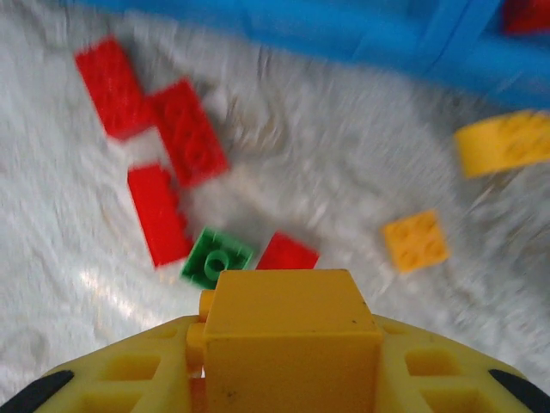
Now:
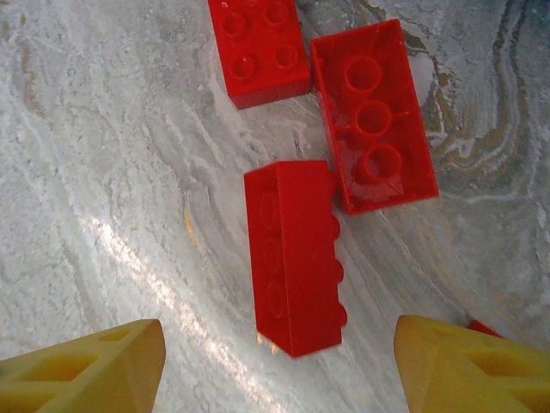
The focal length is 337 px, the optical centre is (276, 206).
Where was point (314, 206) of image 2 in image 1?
[156, 185]
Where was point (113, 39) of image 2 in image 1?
[41, 119]
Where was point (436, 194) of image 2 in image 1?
[224, 165]
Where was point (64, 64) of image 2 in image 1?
[14, 140]
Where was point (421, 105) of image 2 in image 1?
[225, 118]
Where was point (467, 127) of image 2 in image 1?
[252, 124]
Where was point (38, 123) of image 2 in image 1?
[4, 179]
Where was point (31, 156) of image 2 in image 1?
[3, 199]
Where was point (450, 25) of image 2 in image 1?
[231, 70]
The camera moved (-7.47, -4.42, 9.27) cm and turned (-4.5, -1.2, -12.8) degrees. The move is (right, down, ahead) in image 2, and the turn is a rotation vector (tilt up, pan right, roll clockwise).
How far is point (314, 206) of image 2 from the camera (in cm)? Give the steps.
Same point in image 1: (156, 185)
Lens distortion: small
Without the rotation = (156, 185) rotated by (4.5, 1.2, 12.8) degrees = (173, 133)
Shift in x = 173 - 314 = -141 px
Pixels from centre = 173 - 276 = -103 px
Depth = (focal length · move right - pixels from centre · move ahead) / shift = (337 · (-7.47) - (-103) · 9.27) / (-141) = (-2517.39 - (-954.81)) / (-141) = -1562.58 / (-141) = 11.1 cm
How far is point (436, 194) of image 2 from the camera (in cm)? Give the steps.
Same point in image 1: (224, 165)
Lens distortion: small
Without the rotation = (224, 165) rotated by (4.5, 1.2, 12.8) degrees = (244, 128)
Shift in x = 244 - 436 = -192 px
Pixels from centre = 244 - 276 = -32 px
Depth = (focal length · move right - pixels from centre · move ahead) / shift = (337 · (-7.47) - (-32) · 9.27) / (-192) = (-2517.39 - (-296.64)) / (-192) = -2220.75 / (-192) = 11.6 cm
